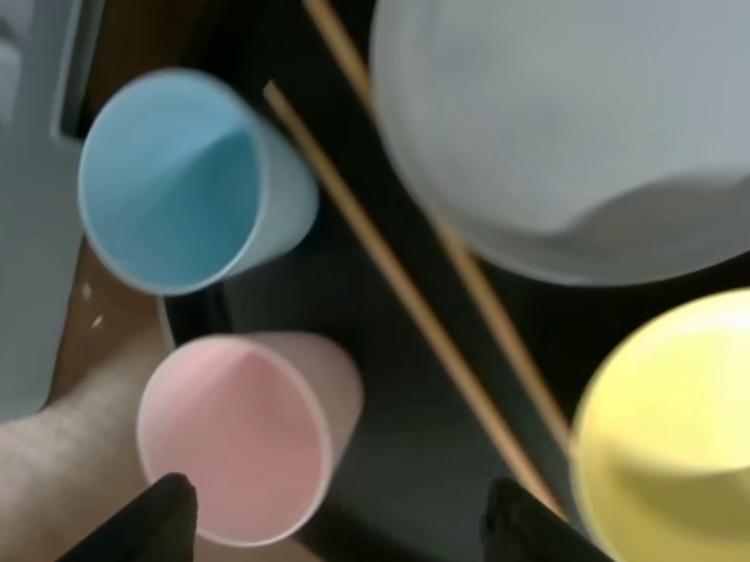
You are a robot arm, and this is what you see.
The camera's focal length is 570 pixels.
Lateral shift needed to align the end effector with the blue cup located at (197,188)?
The horizontal offset in the image from the tool tip to the blue cup located at (197,188) is 63 mm to the left.

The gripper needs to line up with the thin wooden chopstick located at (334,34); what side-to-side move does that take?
For the fingers to line up with the thin wooden chopstick located at (334,34), the hand should shift 2 mm to the left.

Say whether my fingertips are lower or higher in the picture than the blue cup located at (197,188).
The fingertips are lower in the picture.

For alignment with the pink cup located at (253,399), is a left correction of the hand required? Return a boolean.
True

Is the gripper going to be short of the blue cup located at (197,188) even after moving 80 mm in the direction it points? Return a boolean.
True

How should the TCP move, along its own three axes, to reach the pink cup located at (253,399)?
The hand-frame displacement from the fingertips to the pink cup located at (253,399) is 37 mm to the left, 73 mm down and 135 mm forward.

